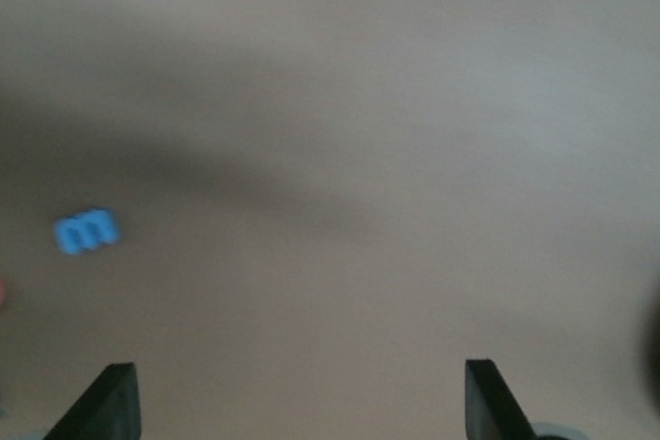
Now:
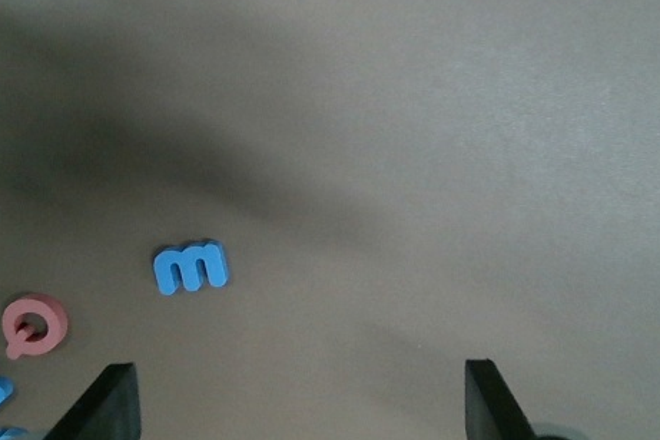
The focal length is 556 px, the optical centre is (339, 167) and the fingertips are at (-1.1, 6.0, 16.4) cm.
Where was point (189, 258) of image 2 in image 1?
[82, 223]
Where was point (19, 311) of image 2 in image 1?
out of view
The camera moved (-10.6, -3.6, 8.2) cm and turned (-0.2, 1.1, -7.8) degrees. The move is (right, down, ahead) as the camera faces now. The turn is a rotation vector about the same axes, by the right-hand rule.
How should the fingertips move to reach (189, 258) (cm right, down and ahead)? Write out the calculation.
Match in image 1: (82, 223)
Lens distortion: small
With the camera's turn undone = (82, 223) rotated by (0.2, -1.1, 7.8) degrees = (64, 185)
Shift in x = 64 - 189 = -125 px
Pixels from centre = 64 - 339 = -275 px
Depth = (focal length * move right - pixels from centre * move ahead) / shift = (556 * (-10.6) - (-275) * 8.2) / (-125) = (-5893.6 - (-2255)) / (-125) = -3638.6 / (-125) = 29.1 cm
Right of the camera = (x - centre x) * depth / focal length = (189 - 339) * 29.1 / 556 = -7.9 cm
Down from the camera = (y - centre y) * depth / focal length = (258 - 167) * 29.1 / 556 = 4.8 cm
From the fingertips = (right, down, depth) - fingertips = (-7.9, 4.8, 29.1) - (-1.1, 6.0, 16.4) = (-6.8, -1.2, 12.7) cm
Between the fingers? no
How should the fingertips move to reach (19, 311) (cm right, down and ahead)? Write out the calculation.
Match in image 1: out of view, so can't triangulate
Depth by eye ≈ 29.4 cm
Right of the camera ≈ -17.1 cm
Down from the camera ≈ 7.7 cm
From the fingertips = (right, down, depth) - fingertips = (-17.1, 7.7, 29.4) - (-1.1, 6.0, 16.4) = (-16.0, 1.7, 13.0) cm
Between the fingers? no
